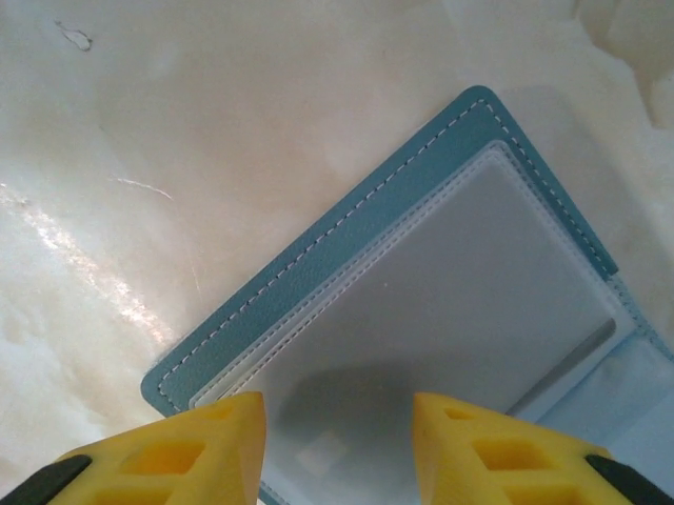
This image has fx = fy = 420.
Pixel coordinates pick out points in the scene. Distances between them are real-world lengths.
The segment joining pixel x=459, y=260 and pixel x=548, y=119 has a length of 4 cm.
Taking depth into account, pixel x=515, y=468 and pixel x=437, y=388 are 3 cm apart.
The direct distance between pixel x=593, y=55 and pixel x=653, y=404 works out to 10 cm.
